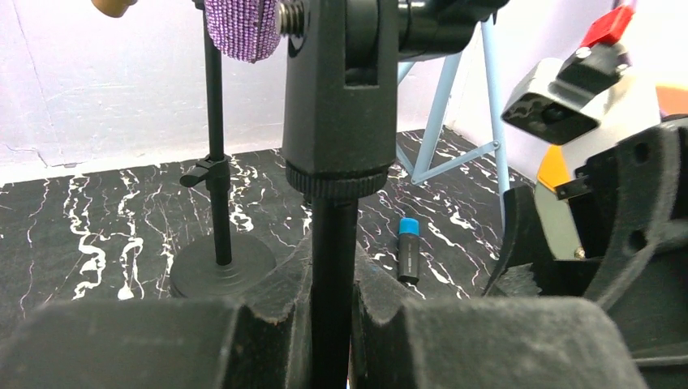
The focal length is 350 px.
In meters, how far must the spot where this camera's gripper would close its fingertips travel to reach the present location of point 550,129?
0.144

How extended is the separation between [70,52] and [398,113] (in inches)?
22.78

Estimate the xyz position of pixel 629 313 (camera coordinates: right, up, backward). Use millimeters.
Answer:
(102, -40, -121)

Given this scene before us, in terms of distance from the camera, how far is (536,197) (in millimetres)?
465

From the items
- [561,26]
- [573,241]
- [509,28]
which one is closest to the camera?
[573,241]

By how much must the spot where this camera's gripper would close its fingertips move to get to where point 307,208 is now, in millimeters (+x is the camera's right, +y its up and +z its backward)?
(-40, 2, -356)

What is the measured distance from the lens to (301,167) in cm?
7.3

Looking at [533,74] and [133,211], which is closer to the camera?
[533,74]

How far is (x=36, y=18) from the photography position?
0.416 meters

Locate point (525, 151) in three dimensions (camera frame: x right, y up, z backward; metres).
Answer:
(0.385, 0.094, -0.715)

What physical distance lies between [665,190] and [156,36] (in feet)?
1.844

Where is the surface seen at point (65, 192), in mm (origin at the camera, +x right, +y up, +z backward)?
(-367, 7, -466)

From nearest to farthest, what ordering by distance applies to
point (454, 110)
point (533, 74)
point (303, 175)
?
point (303, 175) < point (533, 74) < point (454, 110)

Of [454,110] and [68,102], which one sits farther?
[454,110]

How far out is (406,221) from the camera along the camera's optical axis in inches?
19.07

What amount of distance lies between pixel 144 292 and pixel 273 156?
320 mm

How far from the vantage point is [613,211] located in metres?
0.161

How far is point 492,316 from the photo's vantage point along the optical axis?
33 mm

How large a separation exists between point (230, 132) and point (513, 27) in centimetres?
58.6

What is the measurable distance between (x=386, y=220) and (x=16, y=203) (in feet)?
1.579

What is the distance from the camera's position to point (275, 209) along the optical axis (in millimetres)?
494

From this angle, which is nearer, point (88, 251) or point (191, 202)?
point (88, 251)

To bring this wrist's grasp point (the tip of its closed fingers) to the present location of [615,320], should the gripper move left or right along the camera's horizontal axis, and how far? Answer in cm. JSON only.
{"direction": "right", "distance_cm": 10.0}

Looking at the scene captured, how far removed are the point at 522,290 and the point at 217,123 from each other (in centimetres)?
24.9

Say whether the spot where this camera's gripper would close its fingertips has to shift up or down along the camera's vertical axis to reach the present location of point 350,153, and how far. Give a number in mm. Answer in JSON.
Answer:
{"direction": "up", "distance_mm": 27}

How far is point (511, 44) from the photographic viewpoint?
0.700 m

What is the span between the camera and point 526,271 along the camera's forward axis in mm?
204
